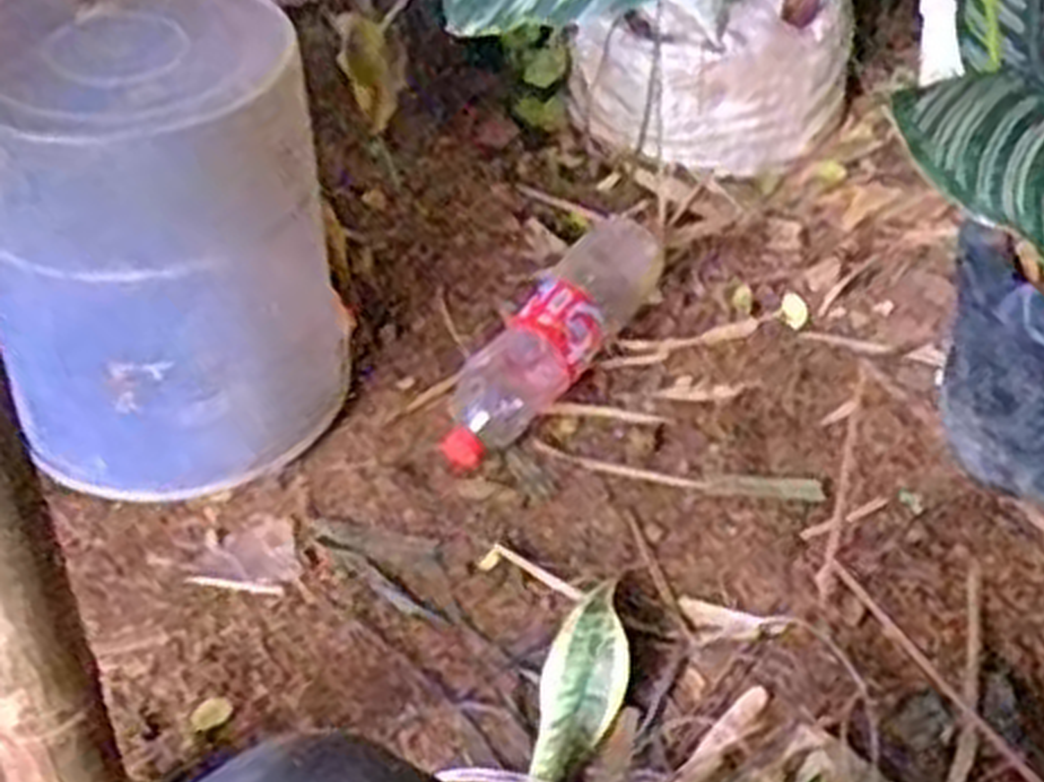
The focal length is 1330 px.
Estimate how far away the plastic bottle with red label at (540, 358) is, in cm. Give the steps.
Edges: (648, 228), (444, 456)
Physical span ≈ 28.7 cm
Span in the image = √((648 − 444)² + (456 − 228)²) = 306 px
Depth = focal length × physical span / span in the image = 1330 × 28.7 / 306 = 124.7 cm
